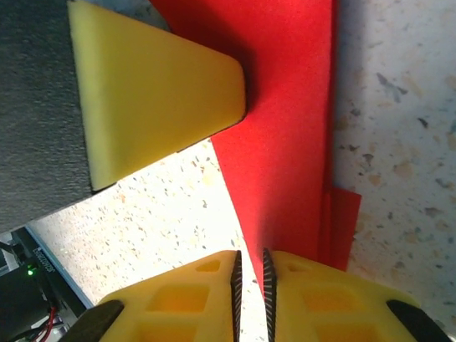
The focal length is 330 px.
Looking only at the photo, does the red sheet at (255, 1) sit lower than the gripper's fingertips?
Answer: no
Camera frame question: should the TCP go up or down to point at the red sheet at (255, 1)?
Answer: up
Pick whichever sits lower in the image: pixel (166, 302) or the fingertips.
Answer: pixel (166, 302)
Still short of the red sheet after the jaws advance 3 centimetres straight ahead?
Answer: no
